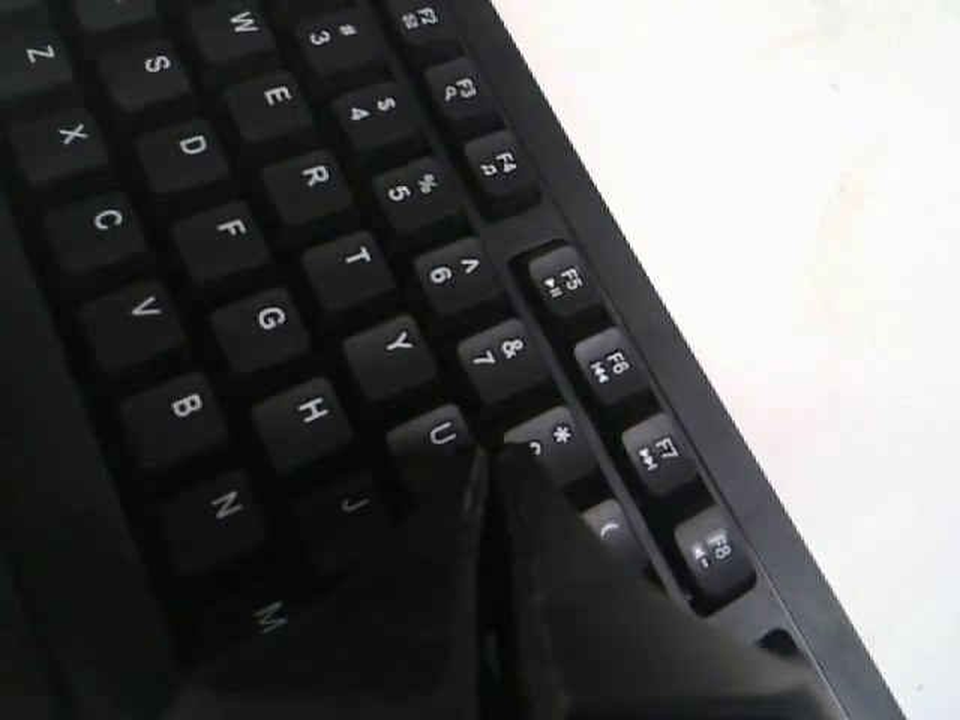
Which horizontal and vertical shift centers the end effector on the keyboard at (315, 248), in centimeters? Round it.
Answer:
3 left, then 4 up
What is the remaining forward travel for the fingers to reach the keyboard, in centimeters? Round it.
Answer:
4
